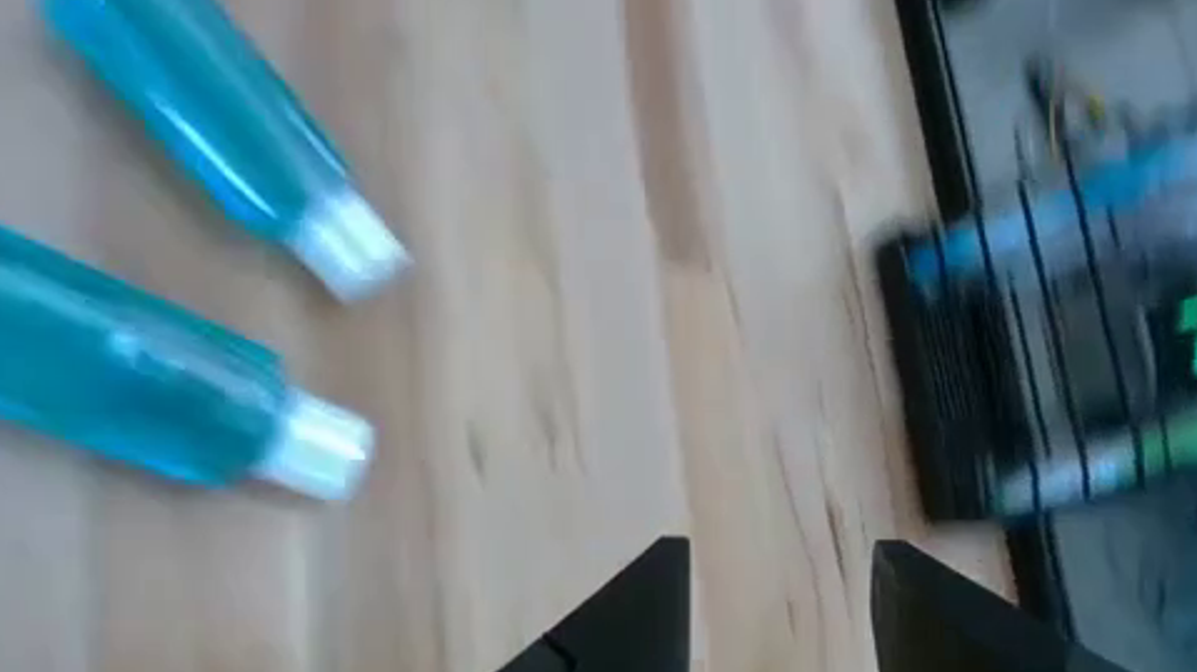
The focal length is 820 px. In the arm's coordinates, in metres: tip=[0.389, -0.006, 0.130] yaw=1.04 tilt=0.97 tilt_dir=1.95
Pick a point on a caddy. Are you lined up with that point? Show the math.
Caddy: pixel (1083, 380)
Where the gripper would land if it went straight down: (376, 642)
Offset right in the image ≈ 0.300 m
Offset up in the image ≈ 0.138 m
Image right, in the arm's axes = (cos(yaw), sin(yaw)) = (cos(1.04), sin(1.04)) = (0.506, 0.862)
Image up, in the arm's axes = (-sin(yaw), cos(yaw)) = (-0.862, 0.506)
Move = offset right * image right + offset up * image up = 0.300 * (0.506, 0.862) + 0.138 * (-0.862, 0.506) = (0.033, 0.328) m
New position = tip + move = (0.389, -0.006) + (0.033, 0.328) = (0.422, 0.322) m
Distance to move = sqrt(0.033^2 + 0.328^2) = 0.330 m
Lined up (within 0.02 m)? 0.330 >= 0.02, so no
